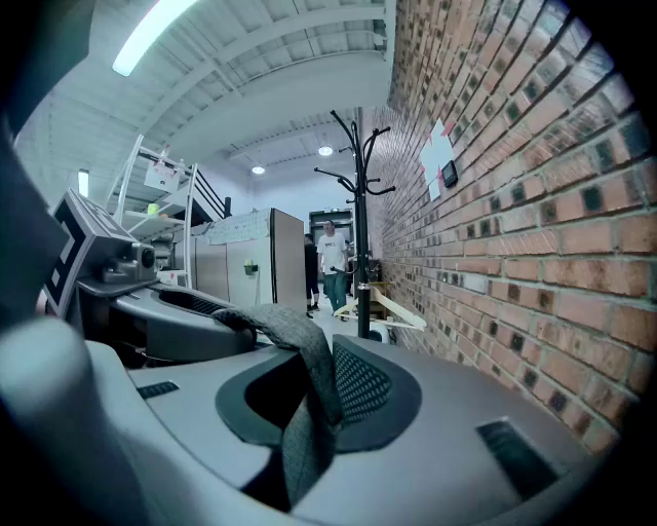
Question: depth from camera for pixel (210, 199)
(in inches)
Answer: around 135.4 inches

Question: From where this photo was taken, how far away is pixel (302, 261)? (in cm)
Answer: around 257.5 centimetres

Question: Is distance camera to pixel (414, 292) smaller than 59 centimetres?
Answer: no

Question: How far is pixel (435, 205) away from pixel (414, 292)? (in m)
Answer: around 0.615 metres

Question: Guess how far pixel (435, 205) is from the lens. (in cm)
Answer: around 64.6 centimetres

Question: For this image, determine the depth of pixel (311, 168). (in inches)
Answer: around 204.3 inches

